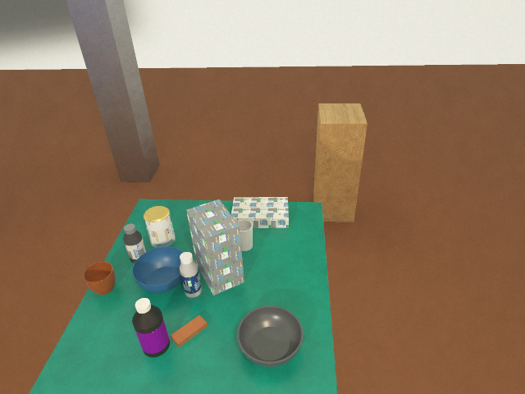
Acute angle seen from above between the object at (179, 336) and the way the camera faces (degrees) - 48°
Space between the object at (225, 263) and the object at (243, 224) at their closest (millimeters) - 38 mm
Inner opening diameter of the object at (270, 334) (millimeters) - 138 mm
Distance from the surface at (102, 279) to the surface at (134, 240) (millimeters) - 135 mm
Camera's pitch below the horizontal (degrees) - 36°
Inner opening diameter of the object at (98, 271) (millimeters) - 70 mm
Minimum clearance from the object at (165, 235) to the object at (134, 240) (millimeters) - 27 mm
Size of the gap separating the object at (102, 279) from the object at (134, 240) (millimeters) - 68 mm
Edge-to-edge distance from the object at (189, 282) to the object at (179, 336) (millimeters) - 69 mm
